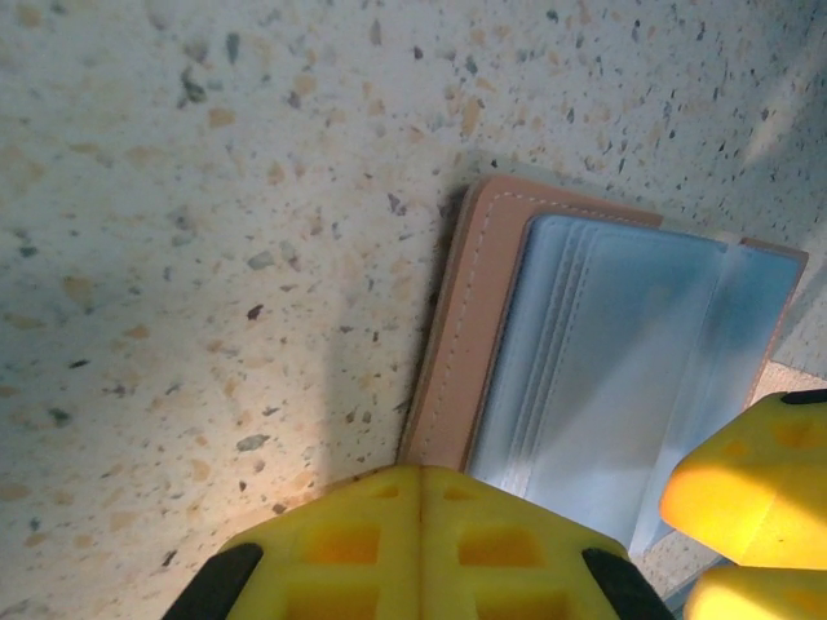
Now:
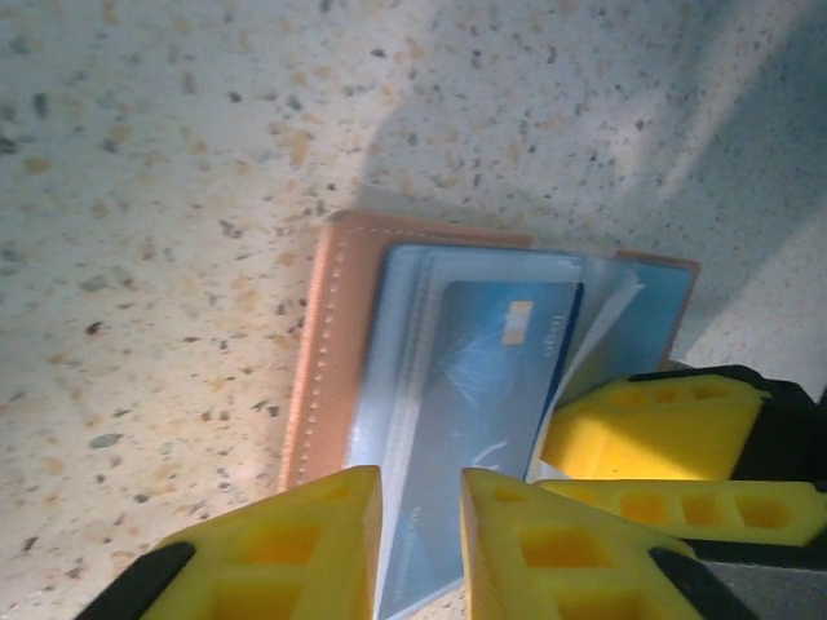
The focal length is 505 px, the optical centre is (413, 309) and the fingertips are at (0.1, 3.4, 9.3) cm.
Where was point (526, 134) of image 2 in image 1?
[669, 118]
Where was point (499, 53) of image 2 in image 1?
[656, 25]
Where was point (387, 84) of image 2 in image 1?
[555, 51]
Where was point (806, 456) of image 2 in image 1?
out of view
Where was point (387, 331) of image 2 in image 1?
[525, 311]
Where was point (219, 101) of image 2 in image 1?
[402, 56]
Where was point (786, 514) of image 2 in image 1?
out of view
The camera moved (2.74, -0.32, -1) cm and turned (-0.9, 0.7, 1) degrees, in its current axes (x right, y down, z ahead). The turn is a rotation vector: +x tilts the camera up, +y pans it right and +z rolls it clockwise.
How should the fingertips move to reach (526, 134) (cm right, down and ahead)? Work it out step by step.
Same point in image 1: (669, 118)
Lens distortion: small
With the camera's turn undone = (669, 118) rotated by (0.9, -0.7, -1) degrees = (659, 106)
Shift in x = 659 - 526 = 133 px
Pixels from centre = 659 - 413 = 246 px
Depth = (focal length · move right - pixels from centre · move ahead) / shift = (505 · 2.74 - 246 · (-1)) / 133 = (1383.7 - (-246)) / 133 = 1629.7 / 133 = 12.3 cm
Right of the camera = (x - centre x) · depth / focal length = (526 - 413) · 12.3 / 505 = 2.8 cm
Down from the camera = (y - centre y) · depth / focal length = (134 - 309) · 12.3 / 505 = -4.3 cm
From the fingertips = (right, down, depth) - fingertips = (2.8, -4.3, 12.3) - (0.1, 3.4, 9.3) = (2.7, -7.7, 3.0) cm
Is that point where the fingertips would close? no
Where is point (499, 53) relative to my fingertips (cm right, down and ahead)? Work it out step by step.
Same point in image 1: (656, 25)
Lens distortion: small
With the camera's turn undone = (656, 25) rotated by (0.9, -0.7, -1) degrees = (646, 12)
Shift in x = 646 - 499 = 147 px
Pixels from centre = 646 - 413 = 233 px
Depth = (focal length · move right - pixels from centre · move ahead) / shift = (505 · 2.74 - 233 · (-1)) / 147 = (1383.7 - (-233)) / 147 = 1616.7 / 147 = 11.0 cm
Right of the camera = (x - centre x) · depth / focal length = (499 - 413) · 11.0 / 505 = 1.9 cm
Down from the camera = (y - centre y) · depth / focal length = (53 - 309) · 11.0 / 505 = -5.6 cm
From the fingertips = (right, down, depth) - fingertips = (1.9, -5.6, 11.0) - (0.1, 3.4, 9.3) = (1.8, -9.0, 1.7) cm
Is that point where the fingertips would close? no
